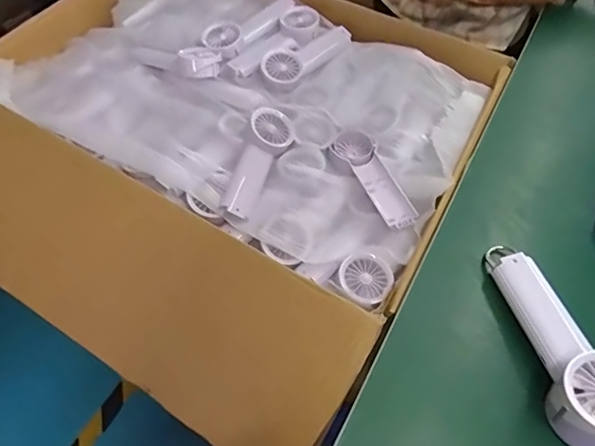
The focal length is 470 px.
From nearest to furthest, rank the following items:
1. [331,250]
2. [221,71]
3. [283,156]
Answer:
1. [331,250]
2. [283,156]
3. [221,71]

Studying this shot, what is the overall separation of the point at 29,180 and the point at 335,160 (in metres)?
0.41

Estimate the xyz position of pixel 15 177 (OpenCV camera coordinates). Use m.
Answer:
(-0.379, -0.062, 0.650)

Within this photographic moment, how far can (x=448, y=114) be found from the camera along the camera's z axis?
24.32 inches

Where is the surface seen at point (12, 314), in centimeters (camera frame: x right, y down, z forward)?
(-72.6, 23.3, 123.2)

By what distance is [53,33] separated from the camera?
0.76 metres

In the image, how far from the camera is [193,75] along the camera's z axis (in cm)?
68.9

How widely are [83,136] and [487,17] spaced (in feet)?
2.42

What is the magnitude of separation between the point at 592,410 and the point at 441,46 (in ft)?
1.75

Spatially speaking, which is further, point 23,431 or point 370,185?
point 23,431

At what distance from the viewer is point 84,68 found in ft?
2.46

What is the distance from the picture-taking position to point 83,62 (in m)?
0.76

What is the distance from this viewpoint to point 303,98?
703 millimetres

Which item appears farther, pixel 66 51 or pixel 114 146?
pixel 66 51

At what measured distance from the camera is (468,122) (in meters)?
0.62

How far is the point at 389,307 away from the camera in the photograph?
0.46 m

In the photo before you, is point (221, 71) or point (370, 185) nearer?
point (370, 185)

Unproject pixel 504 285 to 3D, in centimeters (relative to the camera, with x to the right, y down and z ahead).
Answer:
(19.7, 5.9, 43.7)

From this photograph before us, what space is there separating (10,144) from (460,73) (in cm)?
64.2

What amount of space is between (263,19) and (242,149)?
0.27m

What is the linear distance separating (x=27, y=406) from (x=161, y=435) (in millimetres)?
331

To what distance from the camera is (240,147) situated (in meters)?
0.63

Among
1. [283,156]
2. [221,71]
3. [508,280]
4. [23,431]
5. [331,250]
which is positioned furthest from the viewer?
[23,431]
